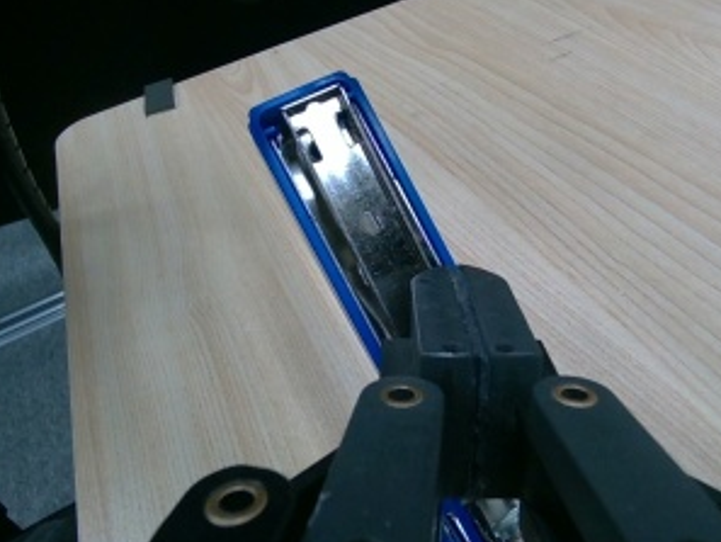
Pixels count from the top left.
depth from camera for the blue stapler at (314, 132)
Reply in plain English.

The blue stapler at (314, 132) appears at a camera distance of 9.9 centimetres.

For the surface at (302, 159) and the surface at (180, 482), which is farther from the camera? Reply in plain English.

From the camera's viewpoint, the farther of the surface at (302, 159) and the surface at (180, 482) is the surface at (180, 482).

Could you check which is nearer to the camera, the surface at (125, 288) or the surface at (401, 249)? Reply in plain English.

Of the surface at (125, 288) and the surface at (401, 249), the one in front from the camera's view is the surface at (401, 249).

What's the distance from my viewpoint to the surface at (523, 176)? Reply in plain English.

The surface at (523, 176) appears at a camera distance of 24.0 centimetres.

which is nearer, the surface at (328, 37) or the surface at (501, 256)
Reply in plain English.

Between the surface at (328, 37) and the surface at (501, 256), the one closer to the camera is the surface at (501, 256).

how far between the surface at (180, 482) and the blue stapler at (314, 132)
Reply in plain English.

The actual distance between the surface at (180, 482) and the blue stapler at (314, 132) is close to 12.8 centimetres.

